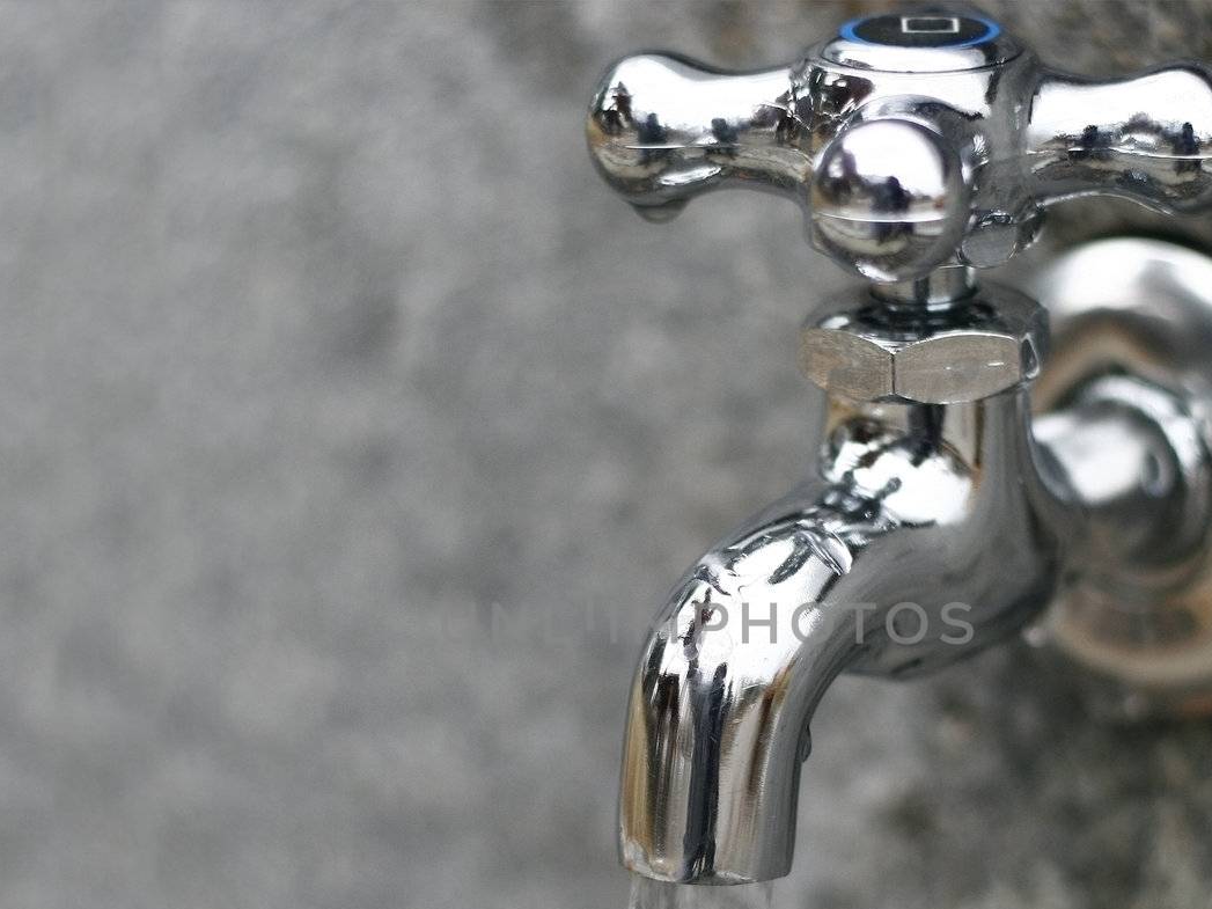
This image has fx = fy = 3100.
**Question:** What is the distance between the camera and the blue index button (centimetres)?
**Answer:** It's about 30.0 centimeters away.

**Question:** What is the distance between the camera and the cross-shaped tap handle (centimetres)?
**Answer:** It's about 27.3 centimeters away.

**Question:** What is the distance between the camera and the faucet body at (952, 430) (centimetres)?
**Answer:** It's about 30.7 centimeters away.

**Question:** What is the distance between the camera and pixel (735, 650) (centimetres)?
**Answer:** It's about 28.8 centimeters away.

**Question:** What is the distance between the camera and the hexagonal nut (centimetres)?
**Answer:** It's about 29.9 centimeters away.

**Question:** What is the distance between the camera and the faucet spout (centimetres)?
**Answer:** It's about 29.4 centimeters away.

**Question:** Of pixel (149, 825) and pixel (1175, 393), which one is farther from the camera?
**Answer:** It's pixel (149, 825).

